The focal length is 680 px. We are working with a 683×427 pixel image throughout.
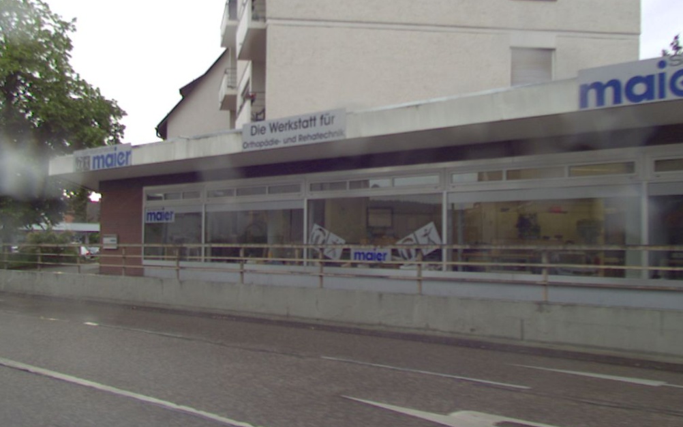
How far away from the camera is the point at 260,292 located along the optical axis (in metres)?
14.9

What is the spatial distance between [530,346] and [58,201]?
28.1m

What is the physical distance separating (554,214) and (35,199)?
25.4 meters

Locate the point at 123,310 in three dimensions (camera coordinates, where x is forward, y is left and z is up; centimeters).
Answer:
(1710, 562, -243)

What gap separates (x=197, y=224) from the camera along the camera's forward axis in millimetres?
22958

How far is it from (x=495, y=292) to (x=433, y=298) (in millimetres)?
1813

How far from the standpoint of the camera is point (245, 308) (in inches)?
596

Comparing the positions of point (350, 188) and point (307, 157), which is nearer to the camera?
point (307, 157)

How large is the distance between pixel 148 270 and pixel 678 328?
12.4m

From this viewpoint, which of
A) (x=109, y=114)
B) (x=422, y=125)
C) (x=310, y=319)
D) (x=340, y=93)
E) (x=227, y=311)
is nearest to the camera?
(x=422, y=125)

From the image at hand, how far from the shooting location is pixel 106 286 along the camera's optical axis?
61.0 feet

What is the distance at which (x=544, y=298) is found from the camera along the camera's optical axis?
12.8 m

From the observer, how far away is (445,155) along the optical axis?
557 inches

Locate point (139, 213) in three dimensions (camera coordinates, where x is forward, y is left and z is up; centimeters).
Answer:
(2071, 627, 0)

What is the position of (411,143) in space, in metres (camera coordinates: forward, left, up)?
(14.12, -1.42, 1.39)

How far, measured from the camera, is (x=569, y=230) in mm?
19273

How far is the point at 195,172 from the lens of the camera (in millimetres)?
18915

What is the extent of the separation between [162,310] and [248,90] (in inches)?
372

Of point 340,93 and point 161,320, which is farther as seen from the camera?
point 340,93

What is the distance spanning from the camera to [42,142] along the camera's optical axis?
3015cm

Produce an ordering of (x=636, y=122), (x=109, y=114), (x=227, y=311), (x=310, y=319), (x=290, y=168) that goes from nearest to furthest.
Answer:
1. (x=636, y=122)
2. (x=310, y=319)
3. (x=227, y=311)
4. (x=290, y=168)
5. (x=109, y=114)

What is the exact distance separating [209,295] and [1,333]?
220 inches

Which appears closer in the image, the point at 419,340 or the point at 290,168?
the point at 419,340
